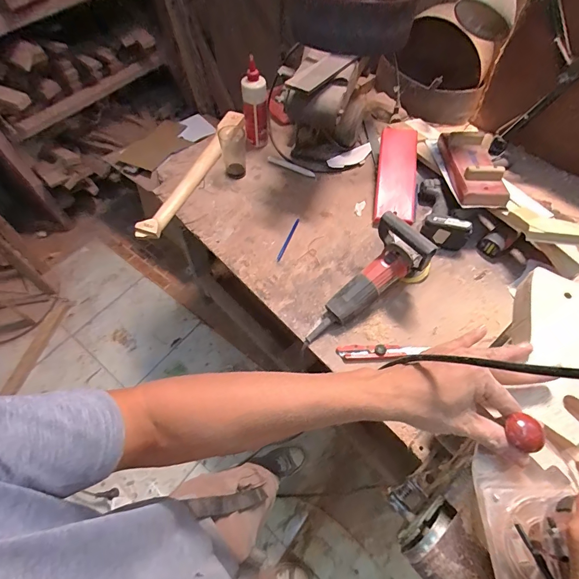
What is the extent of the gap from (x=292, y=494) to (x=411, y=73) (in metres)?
1.455

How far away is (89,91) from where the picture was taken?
1.571m

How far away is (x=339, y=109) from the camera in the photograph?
2.517ft

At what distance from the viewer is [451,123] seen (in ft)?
3.542

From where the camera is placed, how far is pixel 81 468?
0.258m

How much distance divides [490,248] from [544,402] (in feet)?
1.740

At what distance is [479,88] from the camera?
103.6 centimetres

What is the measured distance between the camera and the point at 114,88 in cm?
164.8

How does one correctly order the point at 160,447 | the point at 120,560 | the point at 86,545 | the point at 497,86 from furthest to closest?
the point at 497,86, the point at 160,447, the point at 120,560, the point at 86,545

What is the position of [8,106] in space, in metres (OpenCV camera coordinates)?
(-1.053, -0.684, 1.335)

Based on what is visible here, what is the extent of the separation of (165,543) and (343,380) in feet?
0.721

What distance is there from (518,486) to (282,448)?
105.5 centimetres

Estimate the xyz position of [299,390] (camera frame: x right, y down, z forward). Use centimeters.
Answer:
(1.0, 9.6, 34.0)

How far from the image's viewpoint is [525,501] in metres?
0.312

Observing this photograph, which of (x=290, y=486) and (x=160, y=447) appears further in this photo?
(x=290, y=486)

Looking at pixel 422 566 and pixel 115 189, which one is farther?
pixel 115 189

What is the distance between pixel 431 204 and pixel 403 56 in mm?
564

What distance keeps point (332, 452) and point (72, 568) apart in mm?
1132

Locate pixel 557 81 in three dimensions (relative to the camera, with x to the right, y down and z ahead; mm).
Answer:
(604, -469, 804)

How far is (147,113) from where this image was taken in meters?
1.846

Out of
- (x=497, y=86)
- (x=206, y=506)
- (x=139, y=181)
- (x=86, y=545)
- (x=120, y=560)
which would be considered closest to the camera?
(x=86, y=545)

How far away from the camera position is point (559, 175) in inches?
37.33

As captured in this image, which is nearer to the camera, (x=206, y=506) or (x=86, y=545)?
(x=86, y=545)
